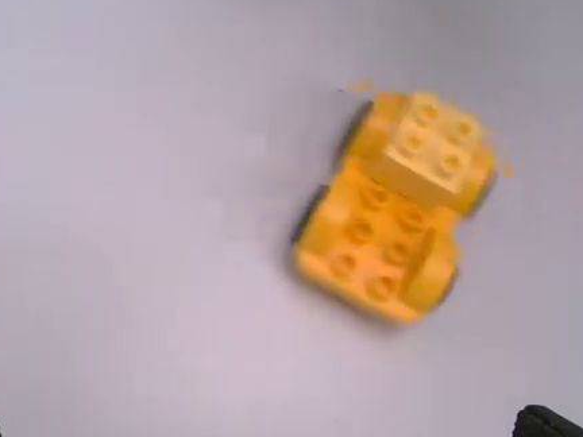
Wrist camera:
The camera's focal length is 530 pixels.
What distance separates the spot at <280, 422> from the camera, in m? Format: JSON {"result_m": 0.185}
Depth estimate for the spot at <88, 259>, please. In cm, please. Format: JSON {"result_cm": 19.4}
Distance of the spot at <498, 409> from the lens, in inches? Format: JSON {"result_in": 8.1}
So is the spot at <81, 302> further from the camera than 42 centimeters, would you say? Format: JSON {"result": false}
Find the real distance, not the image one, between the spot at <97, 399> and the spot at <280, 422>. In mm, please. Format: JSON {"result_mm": 65}
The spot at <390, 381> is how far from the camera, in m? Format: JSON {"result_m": 0.201}
